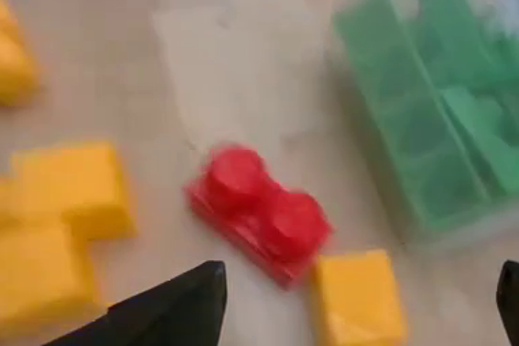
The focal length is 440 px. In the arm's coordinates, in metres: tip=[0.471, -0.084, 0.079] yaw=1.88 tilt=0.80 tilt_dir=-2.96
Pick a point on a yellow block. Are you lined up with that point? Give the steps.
Yellow block: pixel (354, 311)
Where the gripper would land if lowered vertically: (331, 318)
Offset right in the picture ≈ 0.008 m
Offset up in the picture ≈ 0.003 m
Picture right, in the arm's axes = (cos(yaw), sin(yaw)) = (cos(1.88), sin(1.88)) = (-0.304, 0.953)
Picture up, in the arm's axes = (-sin(yaw), cos(yaw)) = (-0.953, -0.304)
Move = offset right * picture right + offset up * picture up = 0.008 * (-0.304, 0.953) + 0.003 * (-0.953, -0.304) = (-0.005, 0.007) m
Goal = tip + move = (0.471, -0.084) + (-0.005, 0.007) = (0.466, -0.077) m
Length of the move = sqrt((-0.005)^2 + 0.007^2) = 0.009 m
Lined up (within 0.02 m)? 0.009 < 0.02, so yes
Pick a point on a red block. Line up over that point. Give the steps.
Red block: pixel (260, 215)
Where the gripper would land if lowered vertically: (331, 318)
Offset right in the picture ≈ -0.028 m
Offset up in the picture ≈ 0.039 m
Picture right, in the arm's axes = (cos(yaw), sin(yaw)) = (cos(1.88), sin(1.88)) = (-0.304, 0.953)
Picture up, in the arm's axes = (-sin(yaw), cos(yaw)) = (-0.953, -0.304)
Move = offset right * picture right + offset up * picture up = -0.028 * (-0.304, 0.953) + 0.039 * (-0.953, -0.304) = (-0.029, -0.039) m
Goal = tip + move = (0.471, -0.084) + (-0.029, -0.039) = (0.442, -0.123) m
Length of the move = sqrt((-0.029)^2 + (-0.039)^2) = 0.049 m
Lined up already (within 0.02 m)? 0.049 >= 0.02, so no
